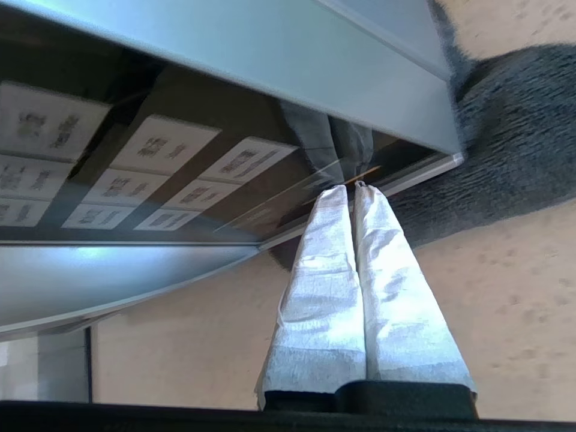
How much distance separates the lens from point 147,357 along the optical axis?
0.34m

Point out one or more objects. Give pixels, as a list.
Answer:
- button panel (104, 167)

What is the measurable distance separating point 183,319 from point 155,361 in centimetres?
6.6

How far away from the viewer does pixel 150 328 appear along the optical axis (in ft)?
1.11

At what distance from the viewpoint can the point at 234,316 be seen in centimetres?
24.2

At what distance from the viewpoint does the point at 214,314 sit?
0.852 feet

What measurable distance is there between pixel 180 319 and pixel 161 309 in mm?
35

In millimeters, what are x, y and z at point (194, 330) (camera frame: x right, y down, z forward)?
(-67, 82, 280)

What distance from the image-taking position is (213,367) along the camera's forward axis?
259mm

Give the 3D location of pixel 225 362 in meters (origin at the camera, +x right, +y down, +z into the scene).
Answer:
(-0.039, 0.093, 0.248)

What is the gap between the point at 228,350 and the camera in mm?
245

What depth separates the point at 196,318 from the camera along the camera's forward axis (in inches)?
10.94

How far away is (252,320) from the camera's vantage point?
22.8 cm
